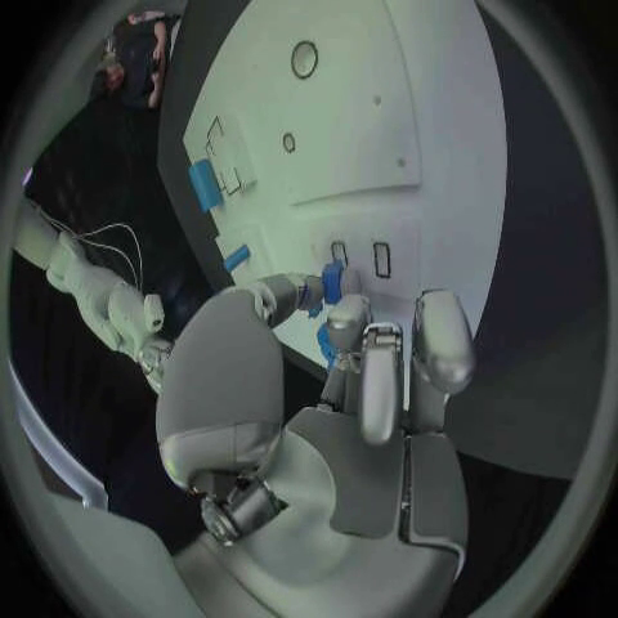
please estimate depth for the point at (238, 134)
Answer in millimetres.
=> The point at (238, 134) sits about 135 mm away.
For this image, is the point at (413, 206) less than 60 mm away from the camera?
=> No
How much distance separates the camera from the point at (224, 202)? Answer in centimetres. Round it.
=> 23 cm.
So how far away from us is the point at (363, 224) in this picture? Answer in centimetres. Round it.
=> That's 12 cm.
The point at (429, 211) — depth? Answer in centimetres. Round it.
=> It's about 9 cm away.
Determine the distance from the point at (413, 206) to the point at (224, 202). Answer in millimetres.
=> It's about 253 mm.
